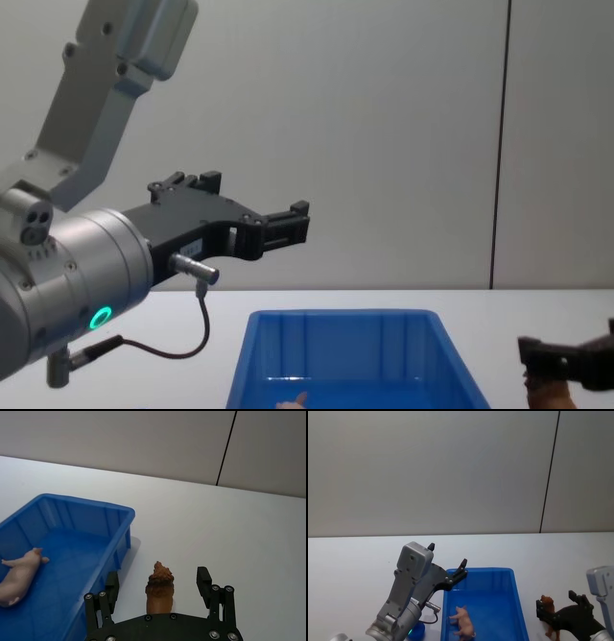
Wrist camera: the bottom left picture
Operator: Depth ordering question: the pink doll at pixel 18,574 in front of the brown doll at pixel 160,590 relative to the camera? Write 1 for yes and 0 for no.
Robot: 0
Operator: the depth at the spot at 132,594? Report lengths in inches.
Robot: 10.7 in.
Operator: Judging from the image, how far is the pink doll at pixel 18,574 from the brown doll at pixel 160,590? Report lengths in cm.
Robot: 19.9 cm.
